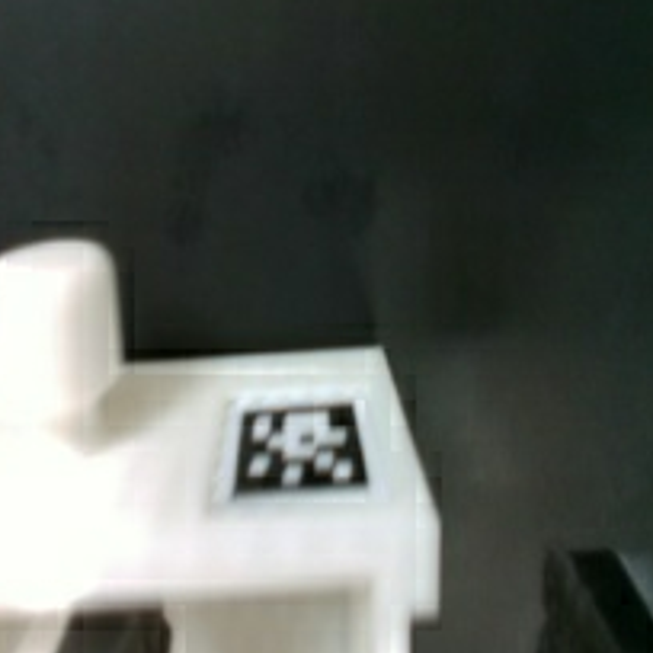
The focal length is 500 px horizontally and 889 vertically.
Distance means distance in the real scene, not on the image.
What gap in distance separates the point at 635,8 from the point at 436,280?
0.162ft

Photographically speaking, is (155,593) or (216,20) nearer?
(155,593)

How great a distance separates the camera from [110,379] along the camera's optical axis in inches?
3.17

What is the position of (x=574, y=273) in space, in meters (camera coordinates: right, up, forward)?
(0.054, 0.007, 0.112)

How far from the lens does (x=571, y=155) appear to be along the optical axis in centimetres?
10.7

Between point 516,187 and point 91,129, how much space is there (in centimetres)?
8.7

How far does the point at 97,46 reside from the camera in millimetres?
97

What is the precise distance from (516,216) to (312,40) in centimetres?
4.8

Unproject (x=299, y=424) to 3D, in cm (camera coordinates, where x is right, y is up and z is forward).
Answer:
(-0.5, -1.0, 8.7)

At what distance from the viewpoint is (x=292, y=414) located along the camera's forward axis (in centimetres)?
9.0

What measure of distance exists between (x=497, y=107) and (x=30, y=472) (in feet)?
0.31

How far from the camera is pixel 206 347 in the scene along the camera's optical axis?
4.31 inches

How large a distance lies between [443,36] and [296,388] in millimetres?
49

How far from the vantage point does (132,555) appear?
2.60 inches

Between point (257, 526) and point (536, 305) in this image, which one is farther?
point (536, 305)

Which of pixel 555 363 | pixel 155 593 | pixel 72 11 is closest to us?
pixel 155 593

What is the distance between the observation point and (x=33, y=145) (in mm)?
100

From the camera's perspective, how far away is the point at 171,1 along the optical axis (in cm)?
9.6

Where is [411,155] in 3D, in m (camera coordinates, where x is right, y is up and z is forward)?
(0.018, 0.020, 0.105)

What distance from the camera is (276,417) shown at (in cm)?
8.9

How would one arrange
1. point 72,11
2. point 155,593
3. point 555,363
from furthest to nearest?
point 555,363
point 72,11
point 155,593

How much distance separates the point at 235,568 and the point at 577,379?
0.09m

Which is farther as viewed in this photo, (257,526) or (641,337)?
(641,337)
